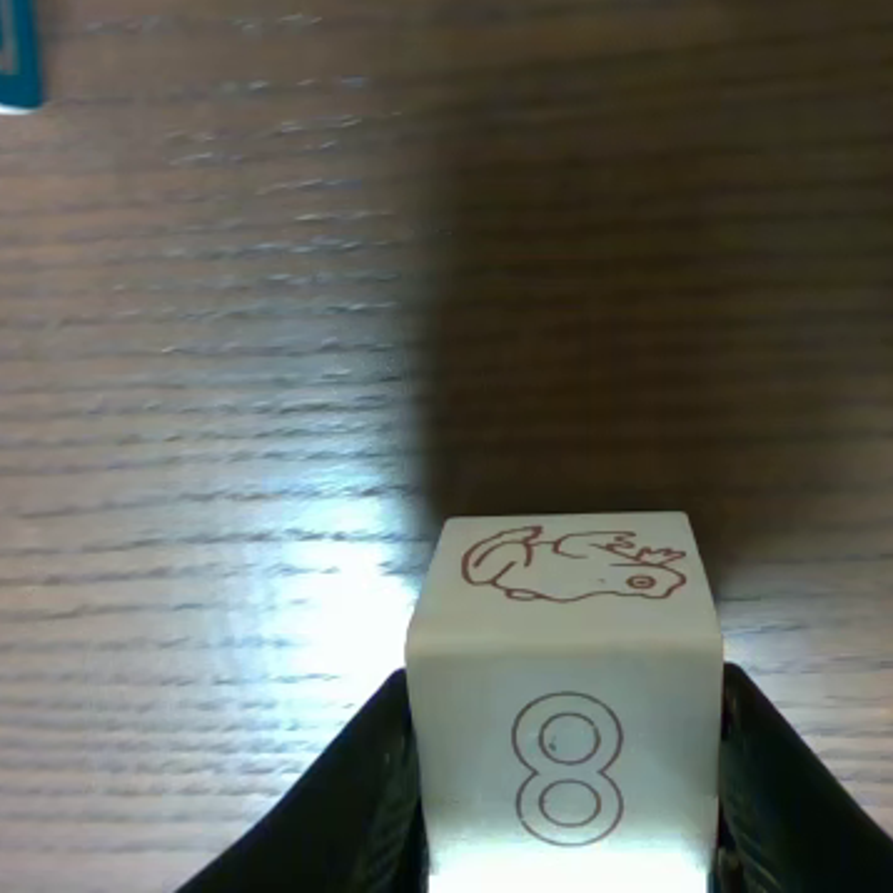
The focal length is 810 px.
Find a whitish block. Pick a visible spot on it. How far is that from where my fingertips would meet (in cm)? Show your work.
Where the fingertips would meet: pixel (552, 737), depth ≈ 9.5 cm
Whitish block: pixel (564, 642), depth ≈ 7.5 cm
Forward = object depth − fingertip depth = 7.5 − 9.5 = -2.0 cm
Right of the fingertips ≈ 0.1 cm
Down from the fingertips ≈ -1.6 cm
Distance = √(forward² + right² + down²) = √((-2.0)² + 0.1² + (-1.6)²) = 2.6 cm
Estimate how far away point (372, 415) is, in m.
0.102
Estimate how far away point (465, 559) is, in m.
0.089
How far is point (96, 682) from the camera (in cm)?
11.4
